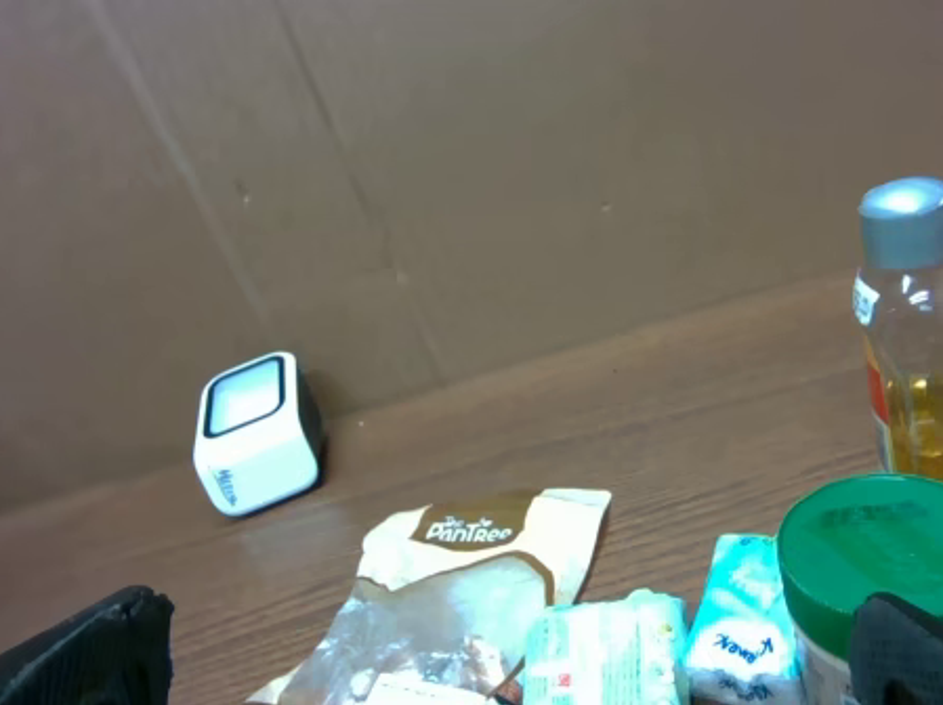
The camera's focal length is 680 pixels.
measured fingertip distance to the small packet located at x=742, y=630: 203 millimetres.
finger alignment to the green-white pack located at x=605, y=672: 31 millimetres to the right and 149 millimetres down.
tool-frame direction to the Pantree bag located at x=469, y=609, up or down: Down.
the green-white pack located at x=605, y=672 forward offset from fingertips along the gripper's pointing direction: 126 millimetres.
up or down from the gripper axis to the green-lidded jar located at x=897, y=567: Down.
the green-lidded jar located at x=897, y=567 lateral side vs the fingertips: Right.
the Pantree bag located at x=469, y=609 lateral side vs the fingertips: Left.
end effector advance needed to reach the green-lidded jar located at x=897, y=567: 89 millimetres.
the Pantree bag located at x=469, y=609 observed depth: 333 millimetres.
